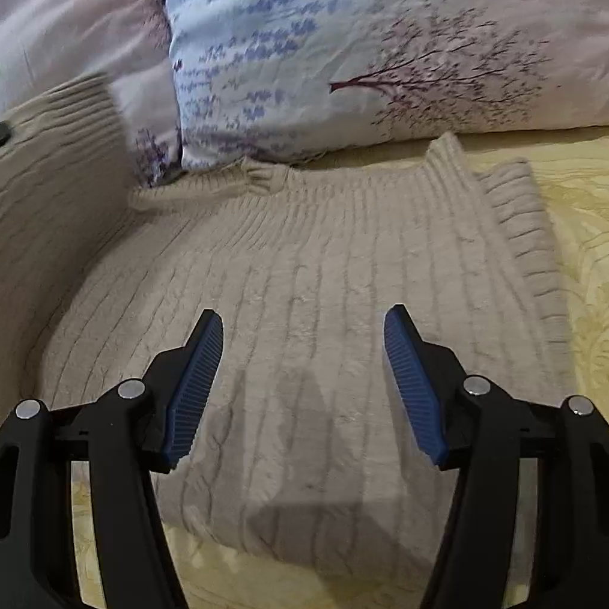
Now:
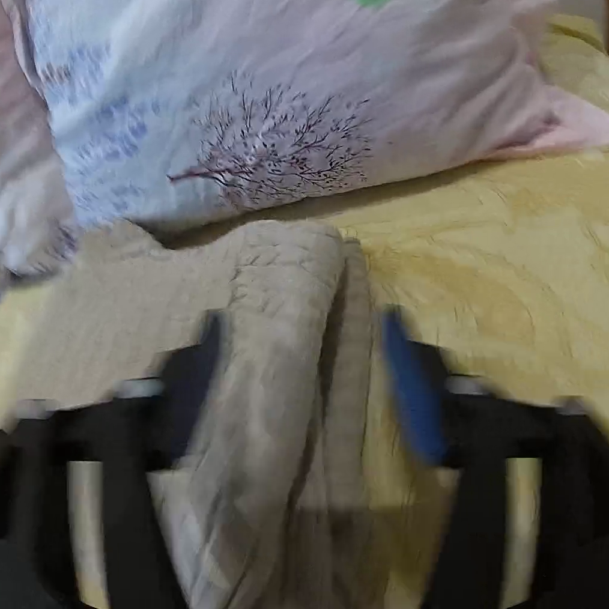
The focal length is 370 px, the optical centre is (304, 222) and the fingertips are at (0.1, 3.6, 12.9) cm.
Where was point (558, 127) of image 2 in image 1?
out of view
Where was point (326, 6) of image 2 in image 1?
out of view
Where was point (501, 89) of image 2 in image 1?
out of view
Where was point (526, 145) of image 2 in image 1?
out of view
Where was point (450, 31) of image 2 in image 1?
[607, 2]
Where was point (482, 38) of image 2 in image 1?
out of view
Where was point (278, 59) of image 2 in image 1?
out of view
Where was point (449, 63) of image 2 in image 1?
[606, 28]
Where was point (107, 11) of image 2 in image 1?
out of view
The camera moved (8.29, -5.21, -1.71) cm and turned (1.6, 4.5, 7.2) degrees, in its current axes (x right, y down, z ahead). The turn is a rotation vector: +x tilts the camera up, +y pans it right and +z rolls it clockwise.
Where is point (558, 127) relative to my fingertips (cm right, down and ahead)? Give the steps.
Match in image 1: out of view, so can't triangulate
Estimated depth ≈ 22.1 cm
Right of the camera ≈ 19.0 cm
Down from the camera ≈ -7.1 cm
Offset = (right, down, depth) - fingertips = (19.0, -7.1, 22.1) - (0.1, 3.6, 12.9) = (18.9, -10.7, 9.2) cm
Between the fingers? no
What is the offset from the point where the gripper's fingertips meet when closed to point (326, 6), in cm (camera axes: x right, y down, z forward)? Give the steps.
Match in image 1: out of view, so can't triangulate
Estimated depth ≈ 17.8 cm
Right of the camera ≈ 1.2 cm
Down from the camera ≈ -11.9 cm
Offset = (right, down, depth) - fingertips = (1.2, -11.9, 17.8) - (0.1, 3.6, 12.9) = (1.1, -15.5, 4.9) cm
Between the fingers? no
